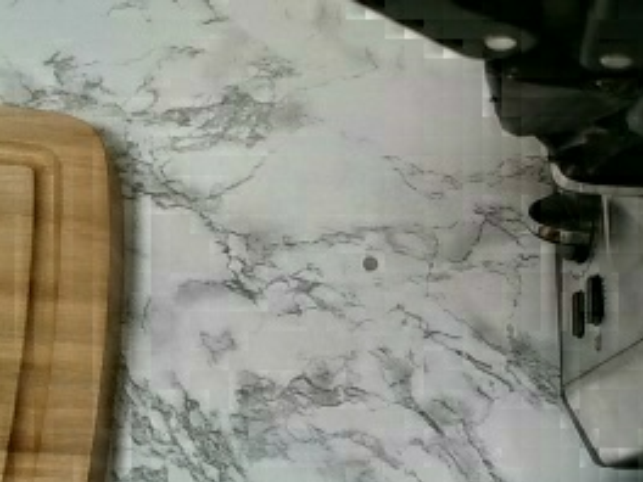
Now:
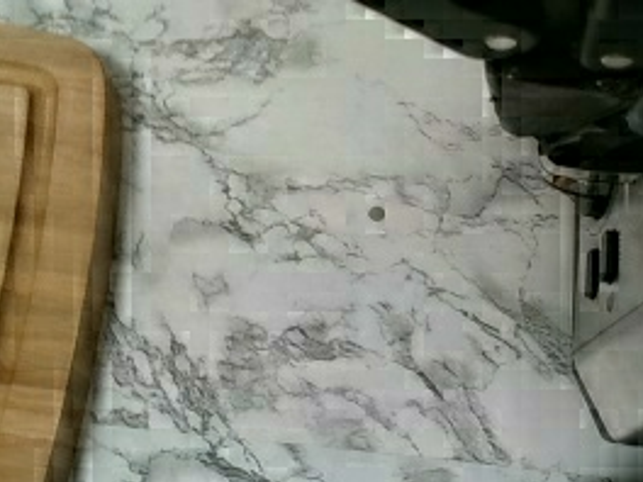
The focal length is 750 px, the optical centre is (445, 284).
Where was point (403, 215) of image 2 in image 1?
[395, 263]
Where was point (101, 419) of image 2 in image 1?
[122, 478]
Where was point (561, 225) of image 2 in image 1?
[542, 263]
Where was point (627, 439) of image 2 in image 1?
[617, 464]
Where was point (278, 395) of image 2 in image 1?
[290, 443]
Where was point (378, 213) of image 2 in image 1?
[372, 262]
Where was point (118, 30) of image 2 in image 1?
[110, 102]
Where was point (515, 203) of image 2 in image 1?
[498, 245]
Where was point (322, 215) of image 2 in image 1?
[319, 268]
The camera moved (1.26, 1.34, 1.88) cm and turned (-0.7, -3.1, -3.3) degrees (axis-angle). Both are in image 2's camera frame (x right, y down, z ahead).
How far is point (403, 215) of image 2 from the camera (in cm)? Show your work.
In image 1: (395, 263)
Lens distortion: small
With the camera's turn undone = (395, 263) rotated by (0.7, 3.1, 3.3) degrees = (437, 252)
Disparity in y = 252 - 215 = 37 px
Pixels from centre = 252 - 284 = -32 px
Depth = (focal length · move down - pixels from centre · move ahead) / disparity = (750 · 1.34 - (-32) · 1.88) / 37 = (1005 - (-60.16)) / 37 = 1065.16 / 37 = 28.8 cm
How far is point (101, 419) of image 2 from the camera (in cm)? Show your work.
In image 1: (122, 478)
Lens distortion: small
With the camera's turn undone = (122, 478) rotated by (0.7, 3.1, 3.3) degrees = (160, 447)
Disparity in x = 160 - 101 = 59 px
Pixels from centre = 160 - 445 = -285 px
Depth = (focal length · move right - pixels from centre · move ahead) / disparity = (750 · 1.26 - (-285) · 1.88) / 59 = (945 - (-535.8)) / 59 = 1480.8 / 59 = 25.1 cm
